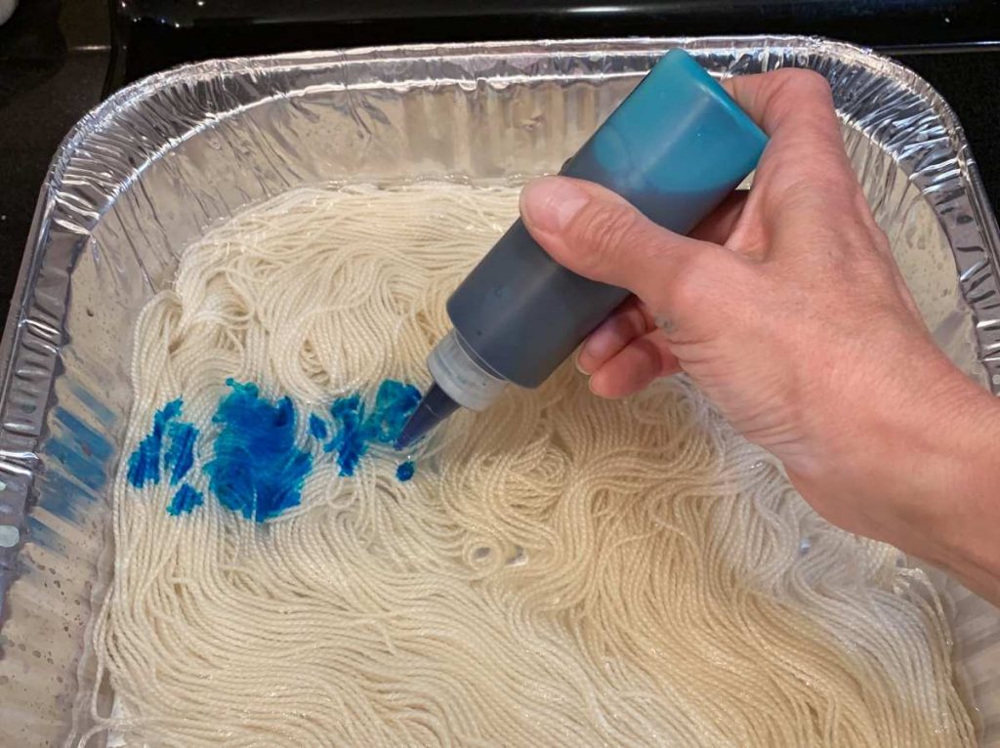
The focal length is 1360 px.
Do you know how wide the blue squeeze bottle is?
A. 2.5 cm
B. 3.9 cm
B
